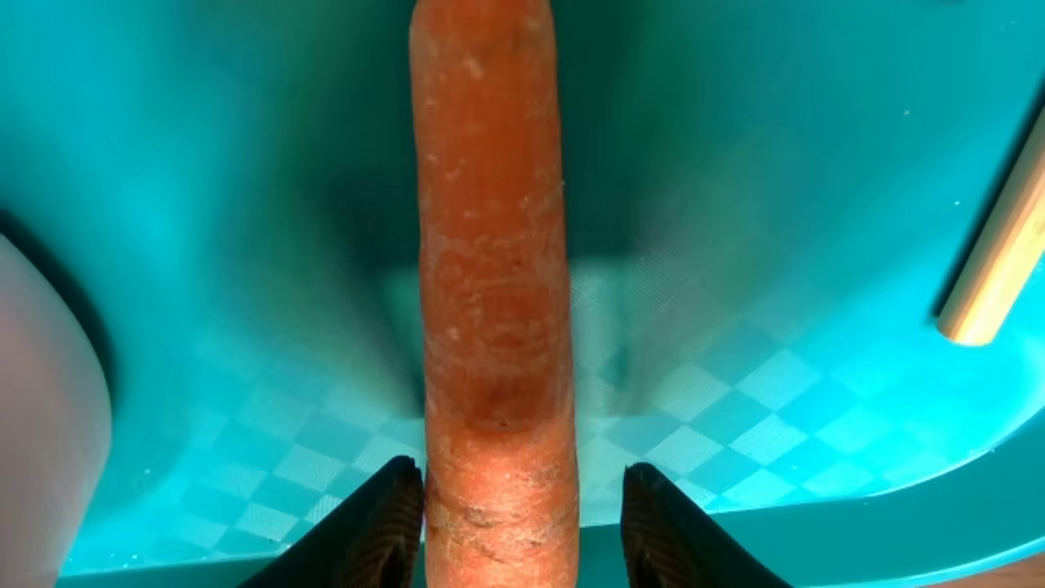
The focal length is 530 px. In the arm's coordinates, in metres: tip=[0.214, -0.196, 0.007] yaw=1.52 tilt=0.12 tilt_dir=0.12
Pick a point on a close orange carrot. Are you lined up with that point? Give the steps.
Close orange carrot: at (495, 276)
Going straight down, the gripper lands at: (518, 483)
Error right in the image ≈ -0.004 m
Error up in the image ≈ 0.043 m
Image right, in the arm's axes = (cos(yaw), sin(yaw)) = (cos(1.52), sin(1.52)) = (0.051, 0.999)
Image up, in the arm's axes = (-sin(yaw), cos(yaw)) = (-0.999, 0.051)
Move = error right × image right + error up × image up = -0.004 × (0.051, 0.999) + 0.043 × (-0.999, 0.051) = (-0.043, -0.002) m
New position = tip + move = (0.214, -0.196) + (-0.043, -0.002) = (0.171, -0.198) m
Distance to move = √((-0.043)² + (-0.002)²) = 0.043 m
Lined up (within 0.02 m)? 0.043 ≥ 0.02, so no
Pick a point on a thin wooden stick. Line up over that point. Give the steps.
Thin wooden stick: at (1009, 244)
Going straight down, the gripper lands at: (518, 483)
Error right in the image ≈ 0.073 m
Error up in the image ≈ 0.045 m
Image right, in the arm's axes = (cos(yaw), sin(yaw)) = (cos(1.52), sin(1.52)) = (0.051, 0.999)
Image up, in the arm's axes = (-sin(yaw), cos(yaw)) = (-0.999, 0.051)
Move = error right × image right + error up × image up = 0.073 × (0.051, 0.999) + 0.045 × (-0.999, 0.051) = (-0.041, 0.075) m
New position = tip + move = (0.214, -0.196) + (-0.041, 0.075) = (0.173, -0.121) m
Distance to move = √((-0.041)² + 0.075²) = 0.085 m
Lined up before moving (within 0.02 m)? 0.085 ≥ 0.02, so no
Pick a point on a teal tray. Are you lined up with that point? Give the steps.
Teal tray: at (792, 131)
Going straight down, the gripper lands at: (518, 483)
Error right in the image ≈ 0.037 m
Error up in the image ≈ 0.060 m
Image right, in the arm's axes = (cos(yaw), sin(yaw)) = (cos(1.52), sin(1.52)) = (0.051, 0.999)
Image up, in the arm's axes = (-sin(yaw), cos(yaw)) = (-0.999, 0.051)
Move = error right × image right + error up × image up = 0.037 × (0.051, 0.999) + 0.060 × (-0.999, 0.051) = (-0.058, 0.040) m
New position = tip + move = (0.214, -0.196) + (-0.058, 0.040) = (0.156, -0.156) m
Distance to move = √((-0.058)² + 0.040²) = 0.070 m
Lined up (within 0.02 m)? 0.070 ≥ 0.02, so no
